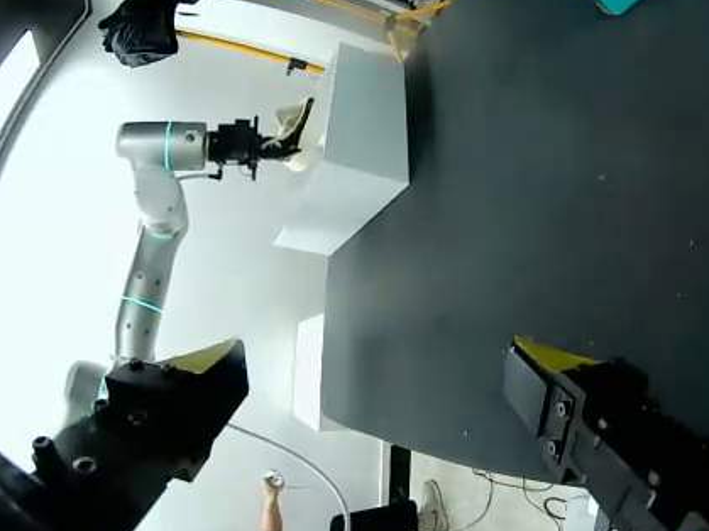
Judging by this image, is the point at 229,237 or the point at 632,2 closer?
the point at 632,2

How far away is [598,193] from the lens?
0.744 feet

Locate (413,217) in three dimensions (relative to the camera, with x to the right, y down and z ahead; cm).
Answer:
(8.6, -7.0, 51.0)

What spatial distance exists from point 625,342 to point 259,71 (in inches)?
85.54

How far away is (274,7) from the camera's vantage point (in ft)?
5.805

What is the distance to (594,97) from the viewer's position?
22.6 centimetres

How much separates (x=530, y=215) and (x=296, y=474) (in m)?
1.708

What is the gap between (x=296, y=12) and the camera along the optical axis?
71.82 inches

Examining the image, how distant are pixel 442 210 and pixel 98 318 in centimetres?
161.7

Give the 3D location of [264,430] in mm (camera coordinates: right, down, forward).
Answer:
(-433, 796, 1541)

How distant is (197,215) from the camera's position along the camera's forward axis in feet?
5.297

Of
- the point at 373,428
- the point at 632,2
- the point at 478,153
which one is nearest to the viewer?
the point at 632,2

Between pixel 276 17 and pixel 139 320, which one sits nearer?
pixel 139 320

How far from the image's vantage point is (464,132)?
16.25 inches

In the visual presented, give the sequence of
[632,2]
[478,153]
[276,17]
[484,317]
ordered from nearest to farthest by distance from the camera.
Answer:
[632,2]
[484,317]
[478,153]
[276,17]

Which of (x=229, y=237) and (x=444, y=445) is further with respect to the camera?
(x=229, y=237)

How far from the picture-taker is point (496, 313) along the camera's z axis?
1.060 feet

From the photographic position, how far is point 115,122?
1.507m

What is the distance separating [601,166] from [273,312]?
62.81 inches

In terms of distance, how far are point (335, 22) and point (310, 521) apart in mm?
2934

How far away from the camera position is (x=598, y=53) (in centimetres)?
21.7

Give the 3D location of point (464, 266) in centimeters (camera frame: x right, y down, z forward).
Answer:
(12.1, 0.2, 38.2)

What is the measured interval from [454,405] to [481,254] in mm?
167
